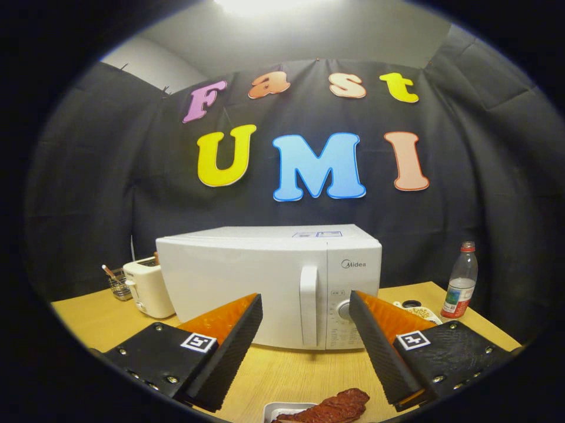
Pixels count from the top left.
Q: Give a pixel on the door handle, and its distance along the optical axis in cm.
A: (308, 306), 21 cm
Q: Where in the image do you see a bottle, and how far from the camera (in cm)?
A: (460, 282), 21 cm
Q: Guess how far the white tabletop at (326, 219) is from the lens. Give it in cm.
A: I can't spot any white tabletop.
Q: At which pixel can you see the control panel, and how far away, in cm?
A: (352, 275), 22 cm
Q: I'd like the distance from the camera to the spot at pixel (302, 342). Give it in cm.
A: 22 cm.
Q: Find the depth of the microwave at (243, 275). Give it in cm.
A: 25 cm.
